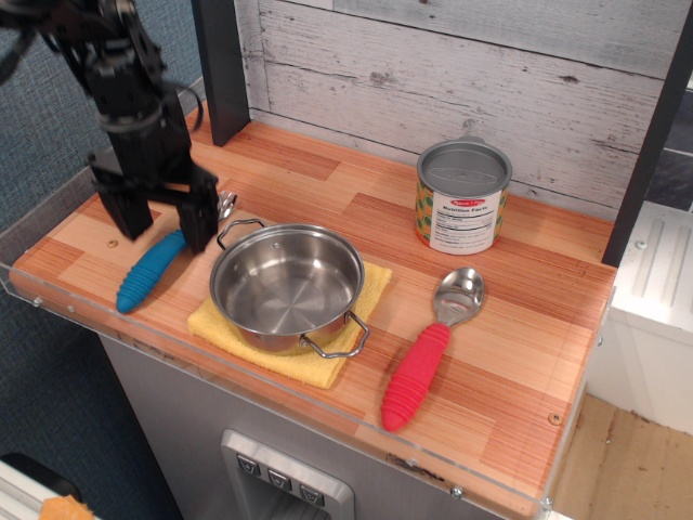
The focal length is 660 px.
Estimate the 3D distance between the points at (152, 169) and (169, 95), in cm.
4.9
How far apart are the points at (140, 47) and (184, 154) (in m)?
0.093
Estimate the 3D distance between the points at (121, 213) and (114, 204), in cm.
1.0
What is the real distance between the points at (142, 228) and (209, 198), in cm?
8.6
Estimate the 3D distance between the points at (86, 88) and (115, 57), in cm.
2.6
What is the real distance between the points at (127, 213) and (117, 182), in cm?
2.4
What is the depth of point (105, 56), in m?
0.392
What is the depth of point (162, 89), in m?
0.431
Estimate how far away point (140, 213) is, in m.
0.491
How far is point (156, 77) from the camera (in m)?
0.403
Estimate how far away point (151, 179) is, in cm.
43.4
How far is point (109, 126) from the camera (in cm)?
40.1
